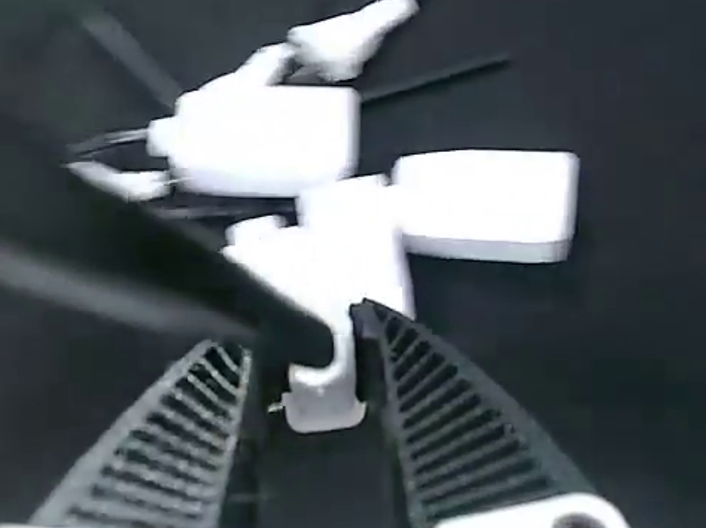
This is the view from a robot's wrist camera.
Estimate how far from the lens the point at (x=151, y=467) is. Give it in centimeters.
Maybe 9.1 centimeters.
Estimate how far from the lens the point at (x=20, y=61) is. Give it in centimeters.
Maybe 26.0 centimeters.
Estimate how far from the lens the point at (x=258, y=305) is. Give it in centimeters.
Maybe 10.1 centimeters.
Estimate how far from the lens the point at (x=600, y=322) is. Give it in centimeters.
Maybe 20.1 centimeters.
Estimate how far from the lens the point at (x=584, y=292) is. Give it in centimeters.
Maybe 20.5 centimeters.
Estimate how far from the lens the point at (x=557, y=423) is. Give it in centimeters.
Maybe 19.2 centimeters.
